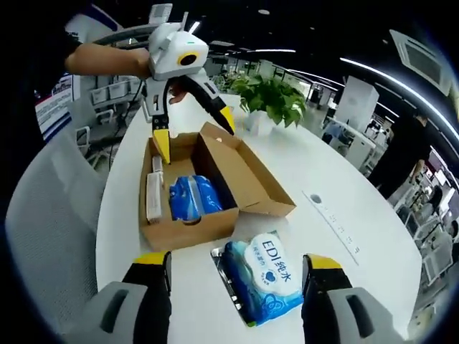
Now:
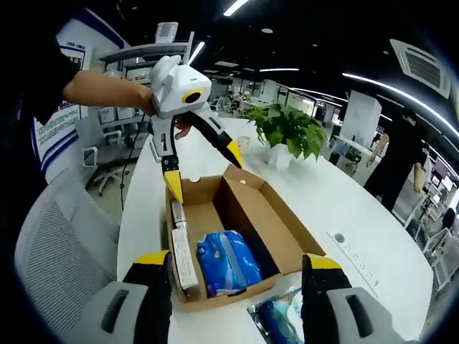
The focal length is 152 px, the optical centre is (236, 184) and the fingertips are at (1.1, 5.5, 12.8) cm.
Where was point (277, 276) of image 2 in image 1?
[234, 210]
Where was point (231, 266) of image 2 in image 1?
[193, 201]
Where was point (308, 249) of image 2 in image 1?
[277, 198]
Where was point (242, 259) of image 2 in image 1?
[205, 197]
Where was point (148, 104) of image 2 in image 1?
[144, 69]
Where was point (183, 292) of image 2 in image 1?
[146, 221]
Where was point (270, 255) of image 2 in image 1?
[231, 195]
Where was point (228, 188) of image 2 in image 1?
[203, 143]
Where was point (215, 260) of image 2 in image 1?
[181, 198]
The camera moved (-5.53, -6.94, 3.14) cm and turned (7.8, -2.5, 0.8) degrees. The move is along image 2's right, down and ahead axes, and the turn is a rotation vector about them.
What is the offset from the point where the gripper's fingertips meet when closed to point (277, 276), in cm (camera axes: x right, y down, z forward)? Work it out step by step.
Match in image 1: (234, 210)
Lens distortion: too large to triangulate
Depth by eye: about 19.7 cm
Right of the camera: about 6.3 cm
Down from the camera: about 14.1 cm
From the fingertips = (right, down, depth) - fingertips = (6.3, 14.1, 19.7) - (1.1, 5.5, 12.8) = (5.2, 8.6, 6.9) cm
Would closing now pinch that exact spot? no
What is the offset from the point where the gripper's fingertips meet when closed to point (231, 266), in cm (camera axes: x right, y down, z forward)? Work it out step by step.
Match in image 1: (193, 201)
Lens distortion: too large to triangulate
Depth by eye: about 22.9 cm
Right of the camera: about -0.9 cm
Down from the camera: about 13.8 cm
From the fingertips = (right, down, depth) - fingertips = (-0.9, 13.8, 22.9) - (1.1, 5.5, 12.8) = (-2.0, 8.3, 10.1) cm
Would closing now pinch that exact spot? no
